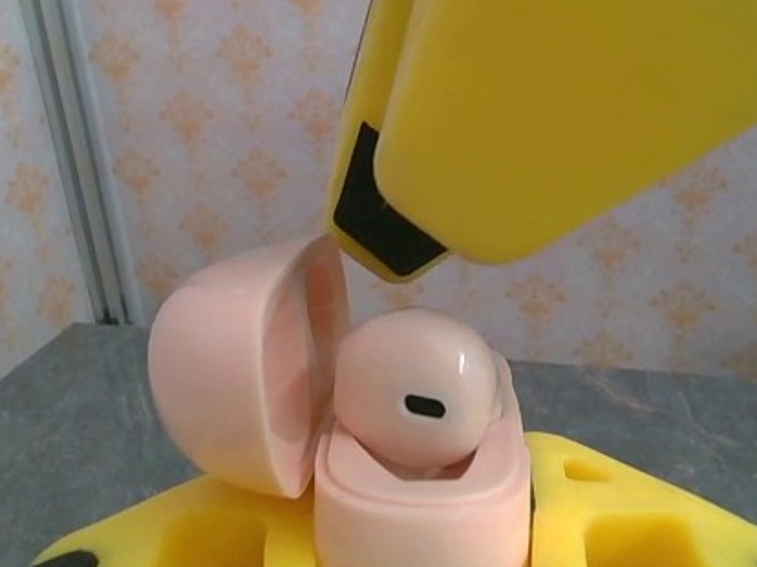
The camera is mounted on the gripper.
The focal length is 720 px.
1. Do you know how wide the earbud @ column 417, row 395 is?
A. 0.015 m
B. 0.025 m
A
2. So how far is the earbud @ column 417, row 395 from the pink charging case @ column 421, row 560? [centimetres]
1.3 cm
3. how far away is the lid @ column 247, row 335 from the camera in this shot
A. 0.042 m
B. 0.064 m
B
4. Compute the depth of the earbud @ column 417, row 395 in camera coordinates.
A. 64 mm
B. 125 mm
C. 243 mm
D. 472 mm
A
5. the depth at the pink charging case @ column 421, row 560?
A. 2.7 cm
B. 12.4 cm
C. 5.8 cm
C
